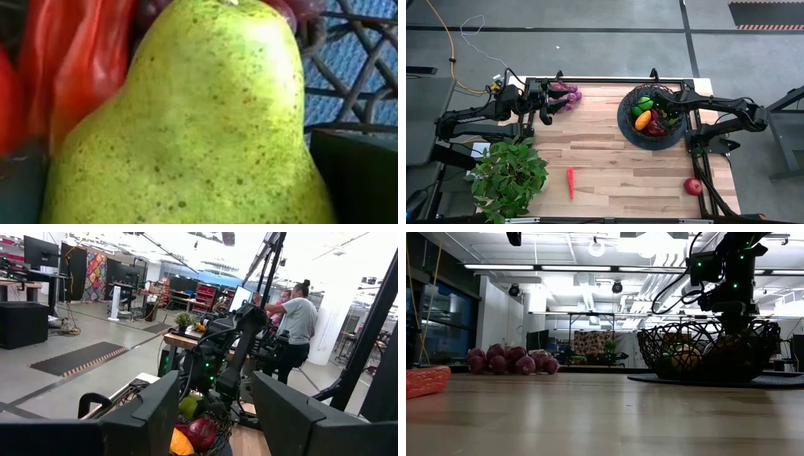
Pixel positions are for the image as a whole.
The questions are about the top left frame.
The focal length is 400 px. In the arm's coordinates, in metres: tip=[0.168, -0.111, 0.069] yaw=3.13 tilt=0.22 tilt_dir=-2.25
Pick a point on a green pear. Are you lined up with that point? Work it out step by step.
Green pear: at (190, 154)
Where the gripper would land: (181, 147)
Offset right in the picture ≈ -0.004 m
Offset up in the picture ≈ 0.007 m
Picture right, in the arm's axes = (cos(yaw), sin(yaw)) = (cos(3.13), sin(3.13)) = (-1.000, 0.012)
Picture up, in the arm's axes = (-sin(yaw), cos(yaw)) = (-0.012, -1.000)
Move = offset right × picture right + offset up × picture up = -0.004 × (-1.000, 0.012) + 0.007 × (-0.012, -1.000) = (0.004, -0.007) m
New position = tip + move = (0.168, -0.111) + (0.004, -0.007) = (0.172, -0.118) m
Distance to move = √(0.004² + (-0.007)²) = 0.008 m
Lined up (within 0.02 m)? 0.008 < 0.02, so yes
